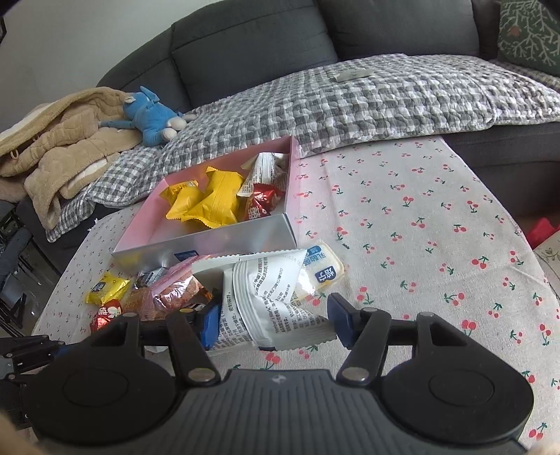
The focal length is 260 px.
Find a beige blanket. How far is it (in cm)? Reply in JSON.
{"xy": [69, 155], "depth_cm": 62.8}
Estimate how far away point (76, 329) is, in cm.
29.0
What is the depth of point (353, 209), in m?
0.276
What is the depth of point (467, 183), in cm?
24.1
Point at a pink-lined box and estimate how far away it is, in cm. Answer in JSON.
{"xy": [137, 248], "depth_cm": 28.4}
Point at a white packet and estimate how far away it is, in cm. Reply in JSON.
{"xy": [263, 281], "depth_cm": 13.1}
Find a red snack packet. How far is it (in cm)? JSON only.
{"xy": [109, 310], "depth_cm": 26.2}
